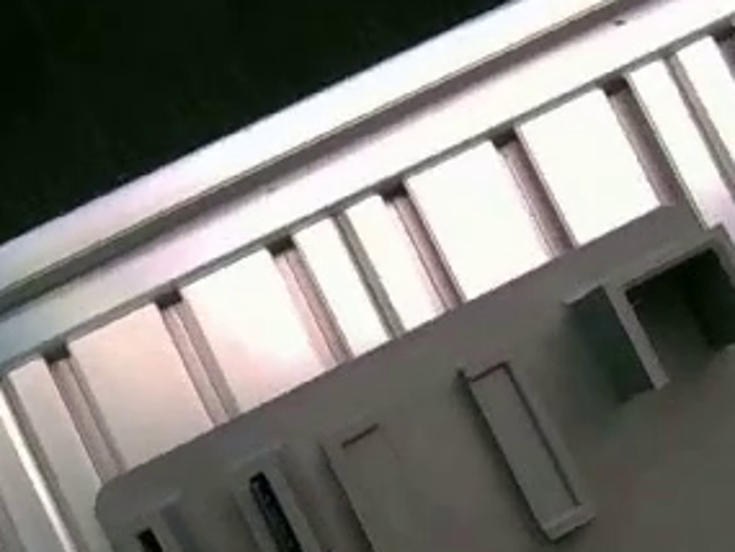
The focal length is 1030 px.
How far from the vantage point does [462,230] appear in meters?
0.330

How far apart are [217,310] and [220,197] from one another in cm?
3.7

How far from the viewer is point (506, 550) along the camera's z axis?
30.7 cm

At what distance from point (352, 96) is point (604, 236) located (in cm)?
9.2

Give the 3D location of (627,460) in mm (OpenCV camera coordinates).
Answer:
(80, 57, 312)

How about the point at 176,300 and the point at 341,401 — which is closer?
the point at 341,401

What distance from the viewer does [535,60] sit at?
13.41 inches

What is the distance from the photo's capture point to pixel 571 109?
33.7cm

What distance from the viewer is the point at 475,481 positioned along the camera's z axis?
0.310m

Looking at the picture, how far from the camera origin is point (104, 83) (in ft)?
3.849

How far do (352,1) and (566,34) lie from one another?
881 mm

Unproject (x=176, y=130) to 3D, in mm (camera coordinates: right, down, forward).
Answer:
(-213, -160, 1162)

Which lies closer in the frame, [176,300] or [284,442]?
[284,442]

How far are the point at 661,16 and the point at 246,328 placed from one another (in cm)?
16.8

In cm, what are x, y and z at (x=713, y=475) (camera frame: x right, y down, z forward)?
(10.6, 6.2, 31.2)

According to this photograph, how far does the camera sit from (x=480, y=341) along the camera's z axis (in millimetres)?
318

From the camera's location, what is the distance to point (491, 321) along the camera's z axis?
1.048ft

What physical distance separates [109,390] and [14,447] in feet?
0.115

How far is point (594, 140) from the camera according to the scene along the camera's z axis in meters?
0.336

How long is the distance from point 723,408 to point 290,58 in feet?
3.041
